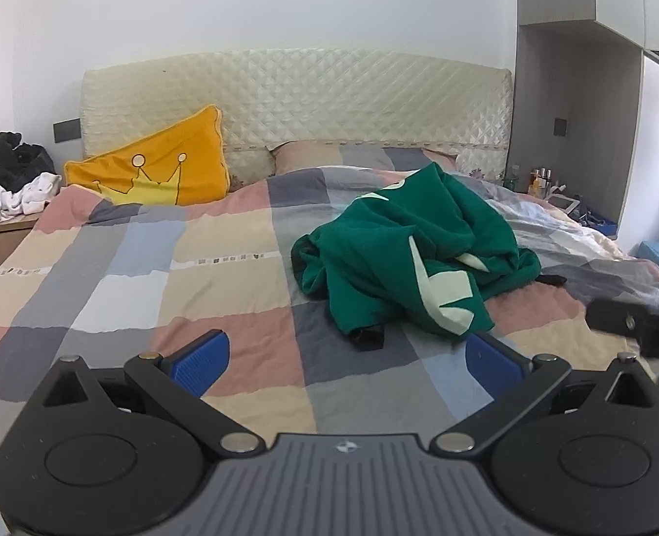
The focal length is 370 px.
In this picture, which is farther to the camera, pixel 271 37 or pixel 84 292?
pixel 271 37

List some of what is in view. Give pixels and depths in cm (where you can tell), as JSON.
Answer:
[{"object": "yellow crown cushion", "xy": [154, 177], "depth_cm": 105.8}, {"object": "padded headboard", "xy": [300, 103], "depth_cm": 121.1}, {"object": "bedside box", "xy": [1, 247]}, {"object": "checked quilt", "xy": [120, 284], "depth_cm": 63.0}]

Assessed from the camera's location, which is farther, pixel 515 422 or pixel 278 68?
pixel 278 68

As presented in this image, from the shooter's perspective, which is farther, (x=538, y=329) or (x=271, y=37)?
(x=271, y=37)

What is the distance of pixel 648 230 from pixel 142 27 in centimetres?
234.1

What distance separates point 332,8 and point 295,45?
209mm

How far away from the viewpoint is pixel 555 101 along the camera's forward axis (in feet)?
4.30

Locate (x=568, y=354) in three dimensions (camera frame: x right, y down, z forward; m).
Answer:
(0.359, 0.137, 0.455)

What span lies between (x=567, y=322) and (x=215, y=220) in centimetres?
82.2

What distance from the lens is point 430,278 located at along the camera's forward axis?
1.677 feet

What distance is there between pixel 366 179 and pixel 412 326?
59.4 cm

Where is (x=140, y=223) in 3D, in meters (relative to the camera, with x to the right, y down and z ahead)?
(-0.507, -0.114, 0.877)

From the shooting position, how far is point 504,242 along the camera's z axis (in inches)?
24.36

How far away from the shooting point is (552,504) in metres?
0.04

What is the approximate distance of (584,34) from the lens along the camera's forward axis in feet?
3.14

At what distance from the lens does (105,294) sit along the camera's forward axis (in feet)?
1.95

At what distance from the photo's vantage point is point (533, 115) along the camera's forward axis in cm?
133.6

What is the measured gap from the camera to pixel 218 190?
1.11 m
